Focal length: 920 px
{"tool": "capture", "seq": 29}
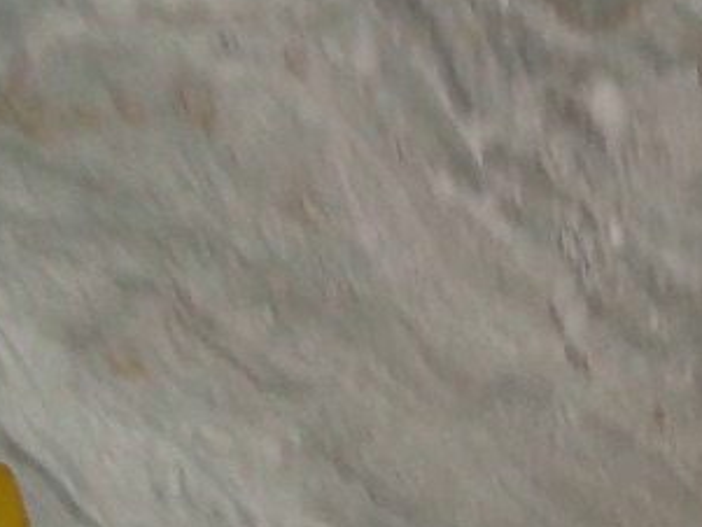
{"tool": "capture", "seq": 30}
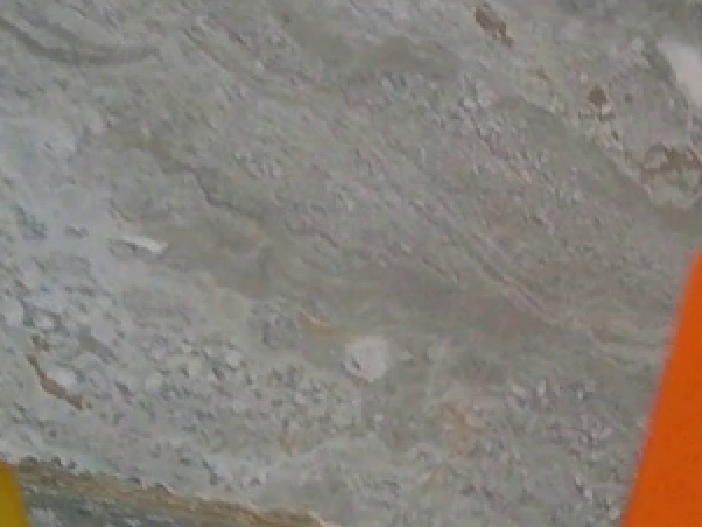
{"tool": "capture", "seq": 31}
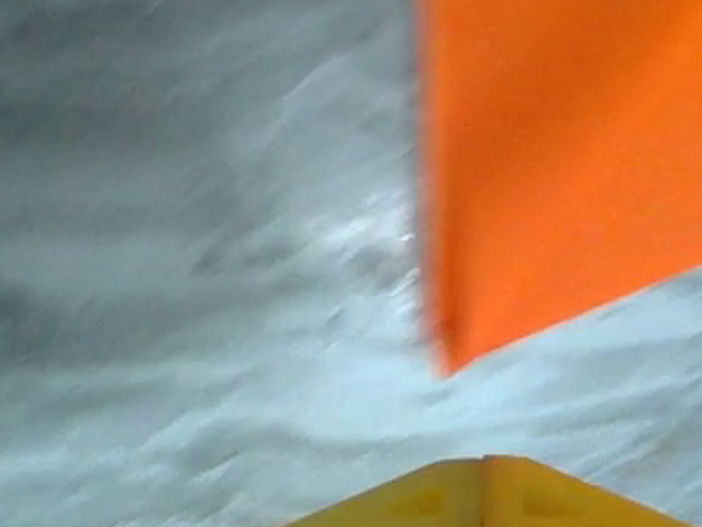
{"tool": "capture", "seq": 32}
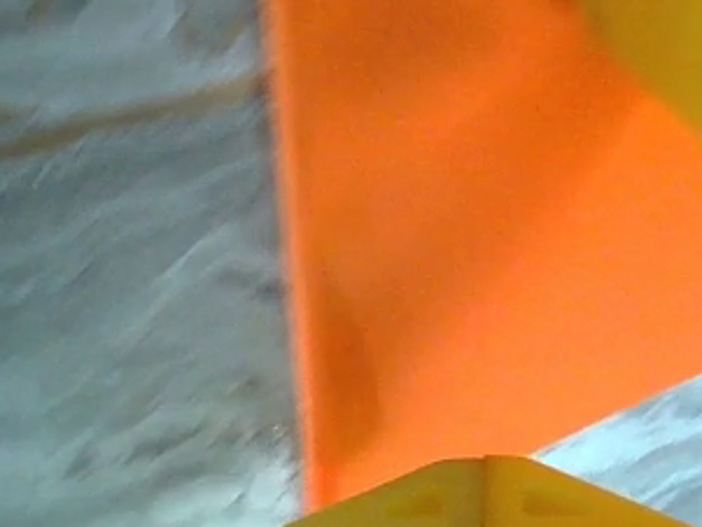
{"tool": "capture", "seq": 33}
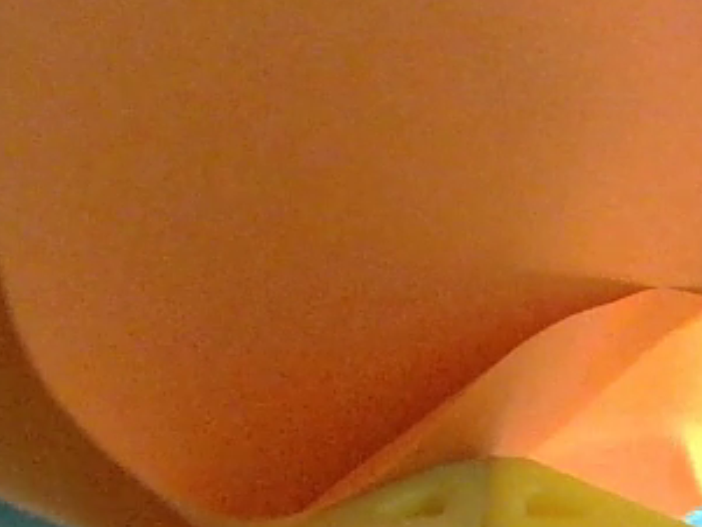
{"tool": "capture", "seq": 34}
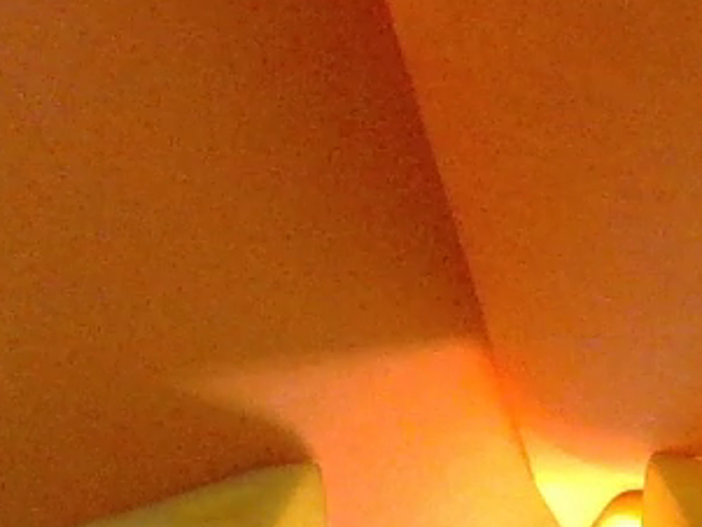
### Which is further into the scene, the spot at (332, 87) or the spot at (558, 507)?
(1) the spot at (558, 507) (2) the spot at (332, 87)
1

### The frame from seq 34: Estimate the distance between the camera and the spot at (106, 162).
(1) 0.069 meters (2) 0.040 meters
1

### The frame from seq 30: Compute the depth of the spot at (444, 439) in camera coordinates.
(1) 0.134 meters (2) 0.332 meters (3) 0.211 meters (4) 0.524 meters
3

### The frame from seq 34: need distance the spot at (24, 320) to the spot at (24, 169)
0.011 meters.

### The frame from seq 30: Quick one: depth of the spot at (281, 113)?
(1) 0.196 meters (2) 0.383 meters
1

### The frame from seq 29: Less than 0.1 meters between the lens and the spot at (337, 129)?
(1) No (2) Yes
1

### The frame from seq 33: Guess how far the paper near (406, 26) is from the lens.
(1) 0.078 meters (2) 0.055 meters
2

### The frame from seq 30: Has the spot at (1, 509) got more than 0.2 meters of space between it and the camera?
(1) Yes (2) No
2

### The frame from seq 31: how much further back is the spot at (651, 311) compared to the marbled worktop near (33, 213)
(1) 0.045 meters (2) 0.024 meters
1

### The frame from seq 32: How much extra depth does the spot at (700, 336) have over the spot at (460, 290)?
0.026 meters.

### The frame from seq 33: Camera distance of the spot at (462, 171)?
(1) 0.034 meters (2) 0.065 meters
2

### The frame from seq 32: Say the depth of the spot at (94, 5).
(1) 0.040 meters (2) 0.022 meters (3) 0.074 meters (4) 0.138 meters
3

